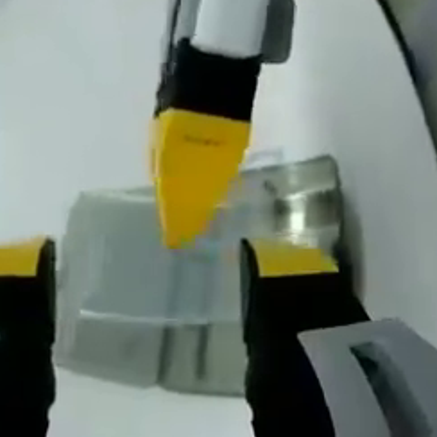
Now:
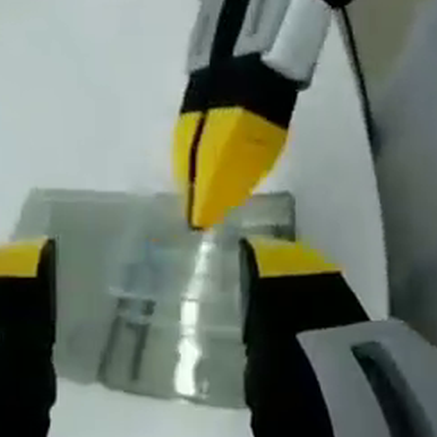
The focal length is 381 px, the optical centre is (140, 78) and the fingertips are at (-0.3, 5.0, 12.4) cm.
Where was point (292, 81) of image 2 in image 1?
[242, 59]
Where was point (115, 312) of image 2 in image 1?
[168, 310]
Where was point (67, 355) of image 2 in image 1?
[121, 359]
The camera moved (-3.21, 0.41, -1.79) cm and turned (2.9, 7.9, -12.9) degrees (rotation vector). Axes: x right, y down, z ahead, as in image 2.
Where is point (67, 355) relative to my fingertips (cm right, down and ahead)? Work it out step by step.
Match in image 1: (121, 359)
Lens distortion: large, but it mostly cancels out here
Corrected for the turn = (121, 359) rotated by (-2.9, -7.9, 12.9) degrees = (-3, 380)
Disparity in x = -3 - 67 = -70 px
Pixels from centre = -3 - 140 = -143 px
Depth = (focal length * move right - pixels from centre * move ahead) / disparity = (381 * (-3.21) - (-143) * (-1.79)) / (-70) = (-1223.01 - 255.97) / (-70) = -1478.98 / (-70) = 21.1 cm
Right of the camera: about -5.1 cm
Down from the camera: about 19.4 cm
From the fingertips = (right, down, depth) - fingertips = (-5.1, 19.4, 21.1) - (-0.3, 5.0, 12.4) = (-4.8, 14.4, 8.7) cm
Between the fingers? no
